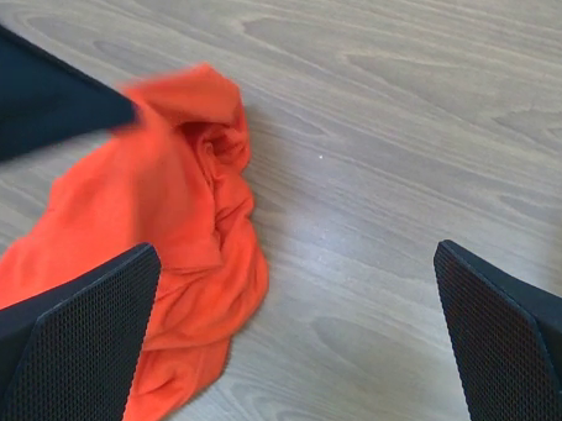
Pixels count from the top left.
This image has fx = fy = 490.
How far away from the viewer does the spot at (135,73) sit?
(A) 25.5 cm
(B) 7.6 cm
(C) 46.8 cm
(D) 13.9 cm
C
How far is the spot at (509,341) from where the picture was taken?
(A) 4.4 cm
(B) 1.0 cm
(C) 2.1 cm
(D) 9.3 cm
D
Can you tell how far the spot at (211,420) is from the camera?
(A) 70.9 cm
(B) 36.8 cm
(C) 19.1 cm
B
